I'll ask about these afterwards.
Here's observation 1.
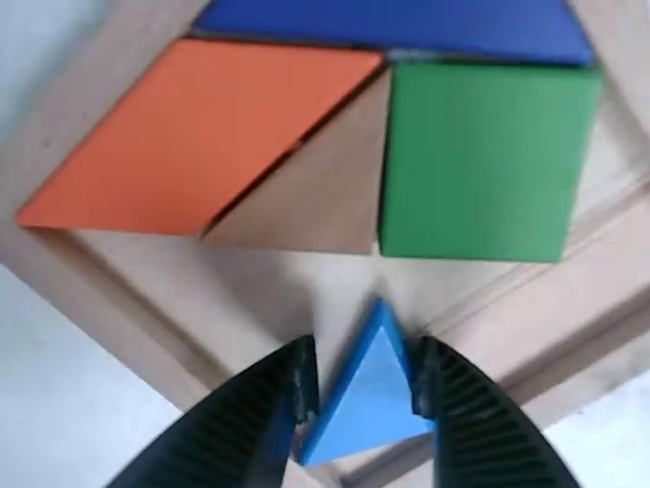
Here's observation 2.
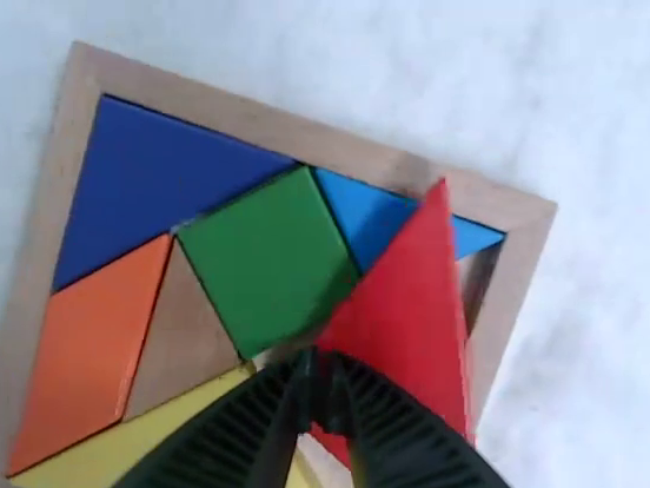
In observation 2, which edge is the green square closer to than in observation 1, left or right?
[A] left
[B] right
[A]
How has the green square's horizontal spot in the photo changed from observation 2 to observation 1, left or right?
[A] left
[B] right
[B]
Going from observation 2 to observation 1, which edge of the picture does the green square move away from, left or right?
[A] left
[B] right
[A]
